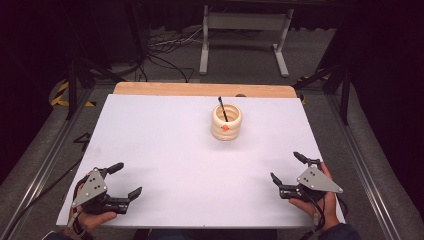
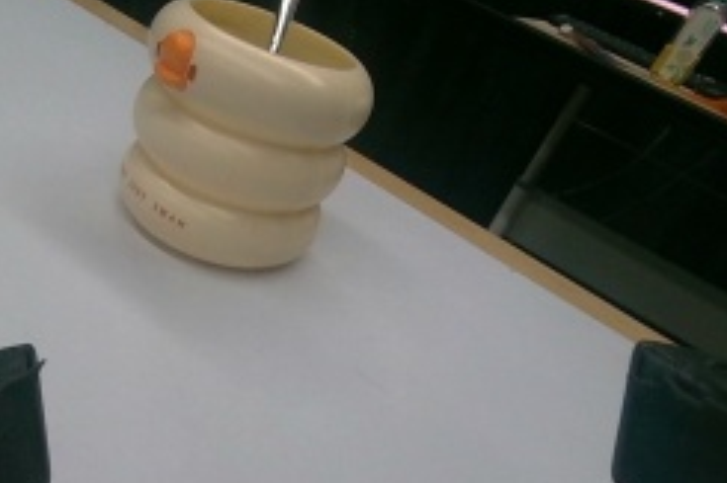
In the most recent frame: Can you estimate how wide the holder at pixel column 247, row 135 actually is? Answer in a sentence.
The width across the holder at pixel column 247, row 135 works out to 3.7 inches.
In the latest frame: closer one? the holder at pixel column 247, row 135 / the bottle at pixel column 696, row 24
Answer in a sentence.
Depth-wise, of the holder at pixel column 247, row 135 and the bottle at pixel column 696, row 24, the nearer is the holder.
